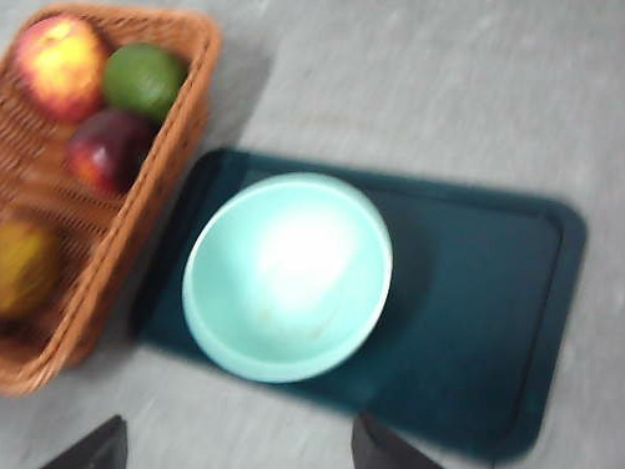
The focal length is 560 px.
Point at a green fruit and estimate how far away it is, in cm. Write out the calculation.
Pixel: (142, 77)
Opposite edges: (127, 108), (158, 46)
Span in pixels = √((158 - 127)² + (108 - 46)²) = 69 px
Actual span ≈ 5.2 cm
Depth = focal length × actual span / span in pixels = 560 × 5.2 / 69 = 42.2 cm
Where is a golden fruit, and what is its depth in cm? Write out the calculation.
Pixel: (16, 265)
Opposite edges: (8, 318), (24, 220)
Span in pixels = √((24 - 8)² + (318 - 220)²) = 99 px
Actual span ≈ 7.2 cm
Depth = focal length × actual span / span in pixels = 560 × 7.2 / 99 = 40.7 cm
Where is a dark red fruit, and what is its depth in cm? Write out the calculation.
Pixel: (111, 149)
Opposite edges: (89, 184), (124, 111)
Span in pixels = √((124 - 89)² + (184 - 111)²) = 81 px
Actual span ≈ 5.8 cm
Depth = focal length × actual span / span in pixels = 560 × 5.8 / 81 = 40.1 cm
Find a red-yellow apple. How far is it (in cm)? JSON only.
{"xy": [61, 65], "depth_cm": 43.1}
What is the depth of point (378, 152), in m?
0.400
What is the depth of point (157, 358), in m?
0.397
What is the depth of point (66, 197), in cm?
46.2
